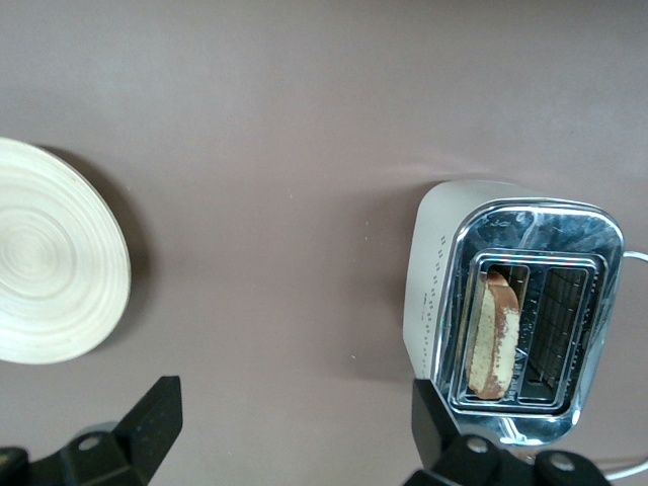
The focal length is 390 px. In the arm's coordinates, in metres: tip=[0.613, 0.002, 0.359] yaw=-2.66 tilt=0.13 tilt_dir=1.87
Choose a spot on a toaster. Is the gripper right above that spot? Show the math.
Toaster: pixel (557, 248)
Spot straight below the gripper: (321, 223)
Offset right in the image ≈ 0.207 m
Offset up in the image ≈ 0.010 m, ignoring height (the point only appears below the landing spot because of the viewpoint)
Image right, in the arm's axes = (cos(yaw), sin(yaw)) = (cos(-2.66), sin(-2.66)) = (-0.886, -0.463)
Image up, in the arm's axes = (-sin(yaw), cos(yaw)) = (0.463, -0.886)
Move = offset right × image right + offset up × image up = 0.207 × (-0.886, -0.463) + 0.010 × (0.463, -0.886) = (-0.179, -0.105) m
New position = tip + move = (0.613, 0.002) + (-0.179, -0.105) = (0.434, -0.103) m
Length of the move = √((-0.179)² + (-0.105)²) = 0.208 m
Lined up (within 0.02 m)? 0.208 ≥ 0.02, so no
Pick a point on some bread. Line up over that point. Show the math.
Bread: pixel (491, 348)
Spot straight below the gripper: (321, 223)
Offset right in the image ≈ 0.151 m
Offset up in the image ≈ -0.074 m
Image right, in the arm's axes = (cos(yaw), sin(yaw)) = (cos(-2.66), sin(-2.66)) = (-0.886, -0.463)
Image up, in the arm's axes = (-sin(yaw), cos(yaw)) = (0.463, -0.886)
Move = offset right × image right + offset up × image up = 0.151 × (-0.886, -0.463) + (-0.074) × (0.463, -0.886) = (-0.168, -0.004) m
New position = tip + move = (0.613, 0.002) + (-0.168, -0.004) = (0.445, -0.002) m
Length of the move = √((-0.168)² + (-0.004)²) = 0.168 m
Already lined up (within 0.02 m)? 0.168 ≥ 0.02, so no
